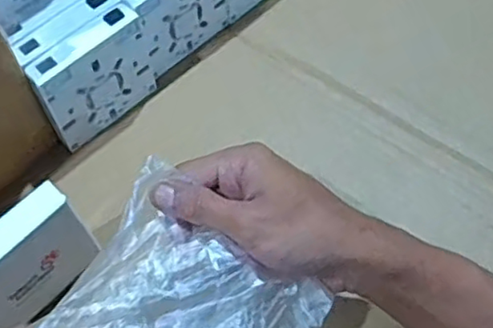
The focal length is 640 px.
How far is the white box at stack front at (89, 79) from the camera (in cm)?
47.0
